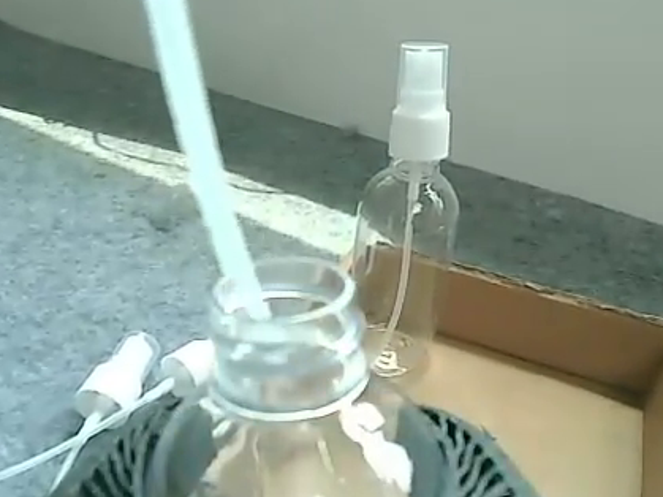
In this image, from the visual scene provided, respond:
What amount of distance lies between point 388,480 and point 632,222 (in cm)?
40.2

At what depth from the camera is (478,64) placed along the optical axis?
467 mm

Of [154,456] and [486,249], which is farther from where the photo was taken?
[486,249]

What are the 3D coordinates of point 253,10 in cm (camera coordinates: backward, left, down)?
(-53.1, 5.7, -17.4)

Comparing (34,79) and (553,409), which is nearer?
(553,409)

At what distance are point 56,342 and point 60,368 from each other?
0.059ft

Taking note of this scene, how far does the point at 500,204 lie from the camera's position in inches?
18.19

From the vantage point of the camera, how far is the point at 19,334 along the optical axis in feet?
1.09

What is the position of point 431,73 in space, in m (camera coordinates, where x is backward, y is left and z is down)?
(-0.261, -0.036, -0.063)

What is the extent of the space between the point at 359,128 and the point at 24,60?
0.955 feet

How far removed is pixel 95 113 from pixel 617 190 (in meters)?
0.37

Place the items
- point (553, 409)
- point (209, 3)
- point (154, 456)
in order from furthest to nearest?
point (209, 3), point (553, 409), point (154, 456)

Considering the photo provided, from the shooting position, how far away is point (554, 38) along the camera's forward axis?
1.431 ft

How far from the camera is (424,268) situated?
0.29 m

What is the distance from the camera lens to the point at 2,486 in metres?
0.27

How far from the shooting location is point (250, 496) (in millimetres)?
98

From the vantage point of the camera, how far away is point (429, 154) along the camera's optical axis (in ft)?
0.88

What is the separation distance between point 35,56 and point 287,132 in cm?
24.5

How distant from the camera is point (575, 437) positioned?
0.986ft

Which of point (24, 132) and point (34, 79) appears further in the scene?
point (34, 79)

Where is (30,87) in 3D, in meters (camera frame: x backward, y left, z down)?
(-0.559, 0.232, -0.124)

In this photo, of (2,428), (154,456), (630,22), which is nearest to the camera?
(154,456)

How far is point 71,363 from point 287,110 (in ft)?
0.97
